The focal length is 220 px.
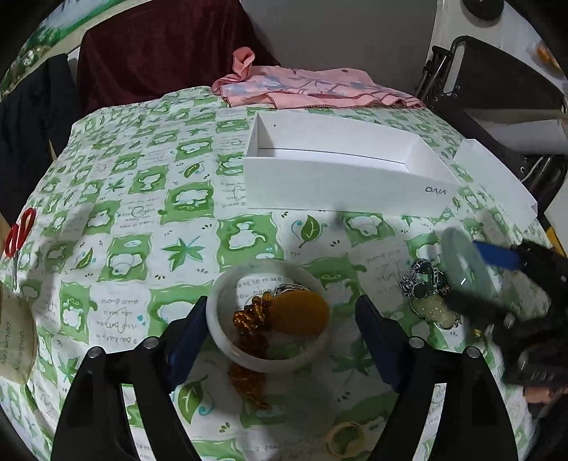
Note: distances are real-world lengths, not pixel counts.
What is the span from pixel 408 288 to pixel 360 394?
0.077 metres

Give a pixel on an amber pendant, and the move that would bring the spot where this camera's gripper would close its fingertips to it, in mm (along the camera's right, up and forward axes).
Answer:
(302, 314), offset (9, -2, -24)

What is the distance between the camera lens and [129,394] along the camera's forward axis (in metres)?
0.077

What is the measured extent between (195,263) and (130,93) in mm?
535

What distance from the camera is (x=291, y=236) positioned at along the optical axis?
0.506 feet

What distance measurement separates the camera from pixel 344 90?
353mm

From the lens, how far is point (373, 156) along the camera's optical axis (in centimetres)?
21.8

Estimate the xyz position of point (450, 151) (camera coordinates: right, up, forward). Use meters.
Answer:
(0.303, 0.165, 0.290)

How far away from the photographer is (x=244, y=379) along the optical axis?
0.095 m

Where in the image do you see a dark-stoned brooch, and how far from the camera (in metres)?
[426,280], 0.129 metres

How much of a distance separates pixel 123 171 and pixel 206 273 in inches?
7.24

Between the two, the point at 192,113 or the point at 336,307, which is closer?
the point at 336,307

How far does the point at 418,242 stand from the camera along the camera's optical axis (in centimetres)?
15.8

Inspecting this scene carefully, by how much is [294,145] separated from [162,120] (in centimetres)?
24.5

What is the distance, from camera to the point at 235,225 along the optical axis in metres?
0.157

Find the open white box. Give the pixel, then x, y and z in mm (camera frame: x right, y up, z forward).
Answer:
(337,167), at (35, 50, 138)

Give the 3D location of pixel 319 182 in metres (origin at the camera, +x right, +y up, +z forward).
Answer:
(0.024, 0.042, 0.149)

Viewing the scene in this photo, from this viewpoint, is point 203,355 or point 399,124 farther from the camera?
point 399,124

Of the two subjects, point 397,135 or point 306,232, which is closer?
point 306,232

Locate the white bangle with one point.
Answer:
(270, 362)

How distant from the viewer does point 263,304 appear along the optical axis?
0.111 metres
